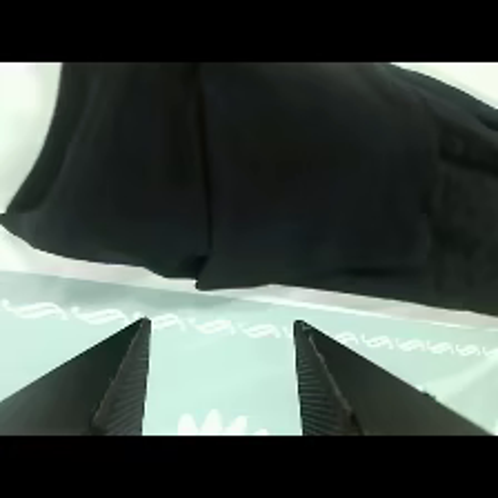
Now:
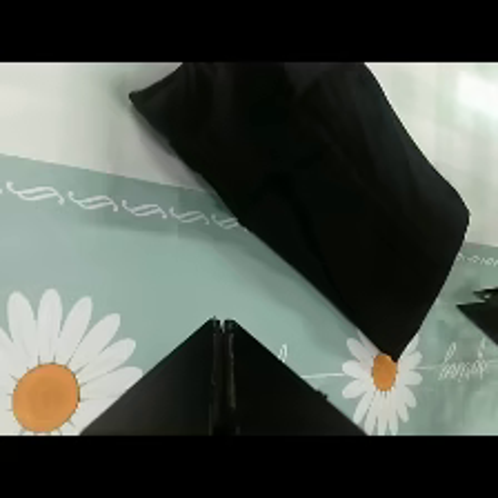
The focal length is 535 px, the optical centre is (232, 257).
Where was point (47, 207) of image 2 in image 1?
[221, 338]
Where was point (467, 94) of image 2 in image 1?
out of view
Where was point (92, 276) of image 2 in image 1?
[250, 399]
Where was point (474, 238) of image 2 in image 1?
out of view
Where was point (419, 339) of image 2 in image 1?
out of view
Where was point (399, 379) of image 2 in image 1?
out of view
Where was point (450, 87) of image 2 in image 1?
out of view
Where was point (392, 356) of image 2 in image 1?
out of view
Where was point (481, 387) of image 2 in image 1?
out of view
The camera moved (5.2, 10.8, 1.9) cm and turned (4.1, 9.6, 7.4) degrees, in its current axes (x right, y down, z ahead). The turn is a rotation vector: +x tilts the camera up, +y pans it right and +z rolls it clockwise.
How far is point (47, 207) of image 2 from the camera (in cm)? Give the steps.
Match in image 1: (221, 338)
Lens distortion: small
Without the rotation = (221, 338) rotated by (-4.1, -9.6, -7.4) degrees = (143, 386)
Disparity in y = 386 - 207 = 179 px
Pixels from centre = 386 - 257 = 129 px
Depth = (focal length · move down - pixels from centre · move ahead) / disparity = (535 · 10.8 - 129 · 1.9) / 179 = (5778 - 245.1) / 179 = 5532.9 / 179 = 30.9 cm
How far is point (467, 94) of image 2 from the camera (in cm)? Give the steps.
Match in image 1: out of view, so can't triangulate
Depth by eye ≈ 60.7 cm
